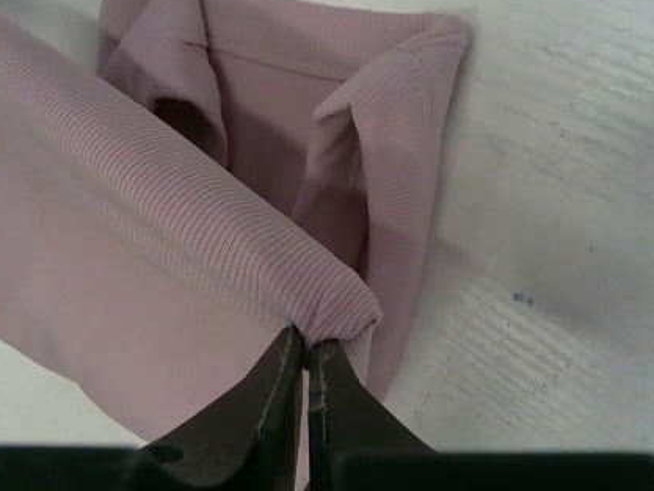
(1) Range to the point at [419, 104]?
Solution: approx. 191 millimetres
(2) is the point at [204, 419] behind the point at [22, 190] depth-wise
Solution: no
(3) i need the depth for the point at [118, 261]
Solution: approx. 218 millimetres
(4) how about the point at [588, 418], is it farther than 100 millimetres from the camera
Solution: yes
(5) Depth reading at the point at [483, 273]?
Solution: approx. 211 millimetres
(6) Tell me how far into the scene the point at [284, 126] sits, measured from the camera.
Solution: approx. 241 millimetres
